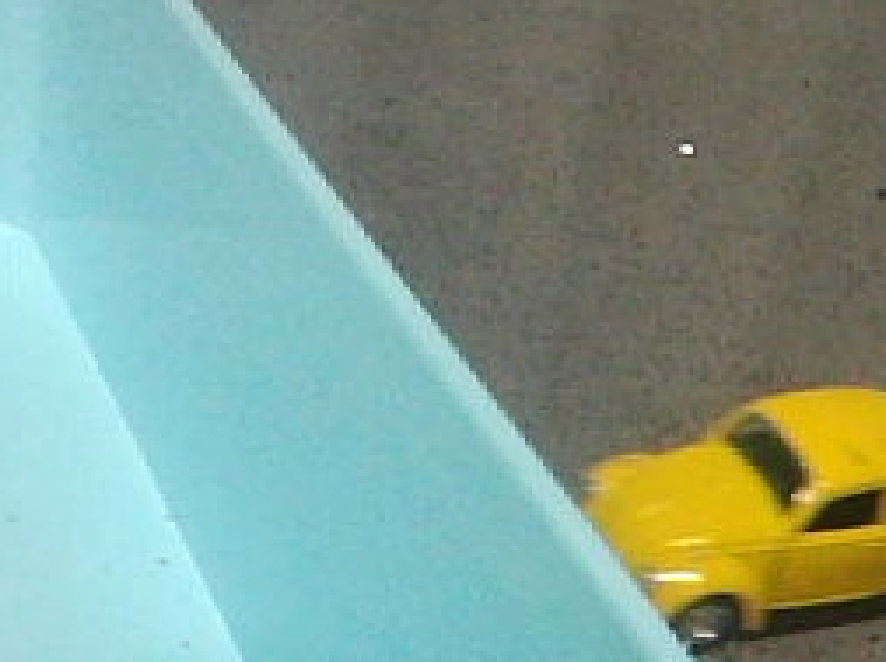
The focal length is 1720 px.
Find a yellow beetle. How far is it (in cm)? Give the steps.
Location: (824, 495)
Edge pixels: (789, 392), (822, 603)
Apparent span = sqrt((822 - 789)^2 + (603 - 392)^2) = 214 px
Actual span ≈ 4.6 cm
Distance = focal length * actual span / apparent span = 1720 * 4.6 / 214 = 37.0 cm
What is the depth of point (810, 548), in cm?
35.4
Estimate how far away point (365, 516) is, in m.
0.262
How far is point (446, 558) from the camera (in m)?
0.241
